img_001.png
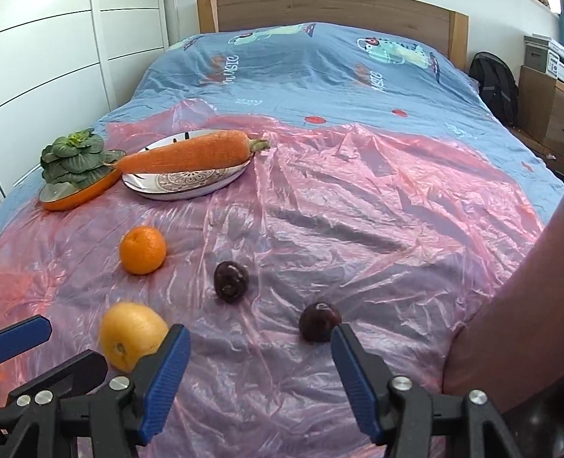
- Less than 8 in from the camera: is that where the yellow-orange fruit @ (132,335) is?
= Yes
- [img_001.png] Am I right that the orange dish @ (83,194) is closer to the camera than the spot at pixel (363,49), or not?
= Yes
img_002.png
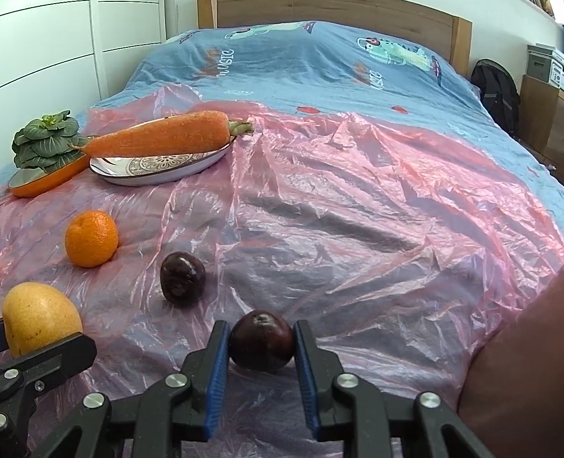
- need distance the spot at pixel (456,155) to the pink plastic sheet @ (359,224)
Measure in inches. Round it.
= 11
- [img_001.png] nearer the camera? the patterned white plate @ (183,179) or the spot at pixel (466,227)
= spot at pixel (466,227)
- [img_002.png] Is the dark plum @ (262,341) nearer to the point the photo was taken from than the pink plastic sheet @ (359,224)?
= Yes
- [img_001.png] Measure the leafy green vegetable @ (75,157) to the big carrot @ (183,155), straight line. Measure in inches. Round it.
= 7
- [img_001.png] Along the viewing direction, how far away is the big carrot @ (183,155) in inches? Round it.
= 13
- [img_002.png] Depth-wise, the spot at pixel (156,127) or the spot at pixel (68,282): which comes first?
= spot at pixel (68,282)
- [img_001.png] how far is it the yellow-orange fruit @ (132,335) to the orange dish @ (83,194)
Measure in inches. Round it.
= 11
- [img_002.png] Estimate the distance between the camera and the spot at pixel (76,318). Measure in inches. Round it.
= 4
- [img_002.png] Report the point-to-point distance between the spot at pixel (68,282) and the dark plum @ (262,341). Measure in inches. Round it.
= 6
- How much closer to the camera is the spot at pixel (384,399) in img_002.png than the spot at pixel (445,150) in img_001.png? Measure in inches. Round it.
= 13
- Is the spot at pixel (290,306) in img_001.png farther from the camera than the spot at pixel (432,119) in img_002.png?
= No
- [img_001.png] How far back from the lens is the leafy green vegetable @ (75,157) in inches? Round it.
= 13
